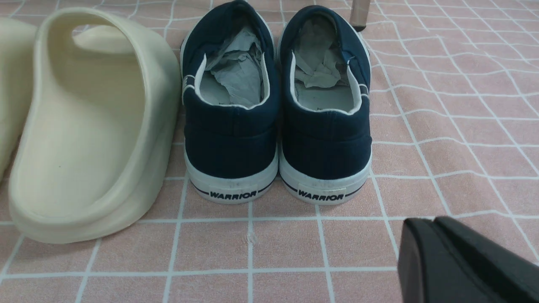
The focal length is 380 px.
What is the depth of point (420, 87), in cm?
40.6
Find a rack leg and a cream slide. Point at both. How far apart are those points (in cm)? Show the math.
Rack leg: at (360, 12), depth ≈ 49.3 cm
Cream slide: at (93, 126), depth ≈ 30.5 cm
Offset in the image plane ≈ 30.4 cm
Depth offset = 49.3 − 30.5 = 18.8 cm
Straight-line distance = √(offset in the image plane² + depth offset²) = √(30.4² + 18.8²) = 35.7 cm
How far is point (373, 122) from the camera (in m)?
0.36
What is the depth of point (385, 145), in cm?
33.5
